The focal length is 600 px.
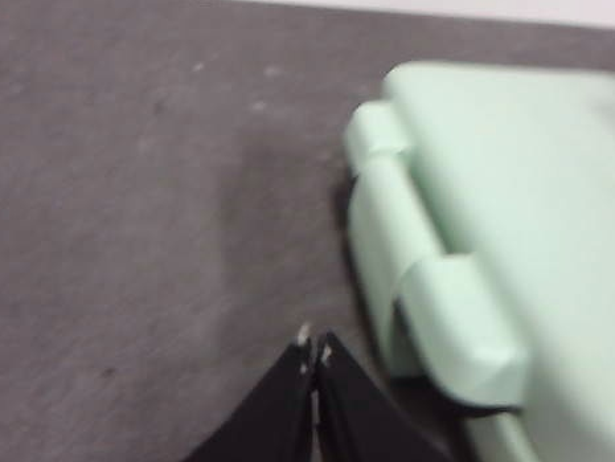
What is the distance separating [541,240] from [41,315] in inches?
8.47

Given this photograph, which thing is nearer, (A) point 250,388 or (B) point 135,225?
(A) point 250,388

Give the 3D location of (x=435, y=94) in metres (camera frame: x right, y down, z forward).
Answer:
(0.067, -0.071, 0.309)

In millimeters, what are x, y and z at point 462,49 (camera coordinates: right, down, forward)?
(160, -188, 615)

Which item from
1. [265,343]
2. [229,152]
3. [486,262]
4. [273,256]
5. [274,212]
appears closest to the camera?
[486,262]

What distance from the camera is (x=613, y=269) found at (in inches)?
8.09

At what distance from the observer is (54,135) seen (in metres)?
0.396

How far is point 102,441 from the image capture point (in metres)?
0.231

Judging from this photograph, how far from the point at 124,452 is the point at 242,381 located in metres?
0.054

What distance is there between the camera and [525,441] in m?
0.184

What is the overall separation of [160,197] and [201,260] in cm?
6.0

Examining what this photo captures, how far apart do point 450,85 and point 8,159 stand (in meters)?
0.265

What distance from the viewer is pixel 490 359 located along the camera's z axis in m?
0.182

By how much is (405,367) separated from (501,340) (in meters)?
0.080

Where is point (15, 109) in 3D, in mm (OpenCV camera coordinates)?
(-202, -84, 417)

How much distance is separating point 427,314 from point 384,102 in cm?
15.0

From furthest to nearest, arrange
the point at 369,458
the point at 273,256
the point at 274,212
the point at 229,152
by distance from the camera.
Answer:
the point at 229,152 > the point at 274,212 > the point at 273,256 > the point at 369,458

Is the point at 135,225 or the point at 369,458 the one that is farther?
the point at 135,225

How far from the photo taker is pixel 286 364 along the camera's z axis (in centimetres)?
10.6

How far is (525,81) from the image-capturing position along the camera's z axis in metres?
0.335

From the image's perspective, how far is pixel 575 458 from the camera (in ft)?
0.539

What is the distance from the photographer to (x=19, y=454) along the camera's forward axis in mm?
223
